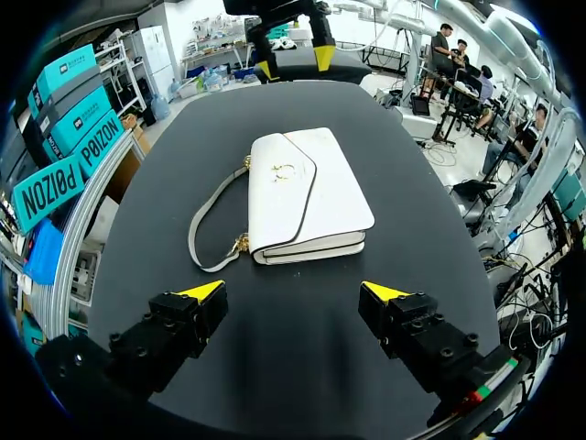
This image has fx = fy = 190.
(1) Tell me the distance from the viewpoint to the surface at 146,142. Reply in plain English.
Solution: Maybe 82.8 cm.
(2) Tell me the distance from the viewpoint to the bag located at 302,196. Reply in plain English.
Solution: Maybe 21.6 cm.
(3) Tell me the distance from the viewpoint to the surface at 229,86. Reply in plain English.
Solution: Maybe 295.1 cm.
(4) Tell me the distance from the viewpoint to the surface at 365,73. Reply in plain English.
Solution: Maybe 84.5 cm.
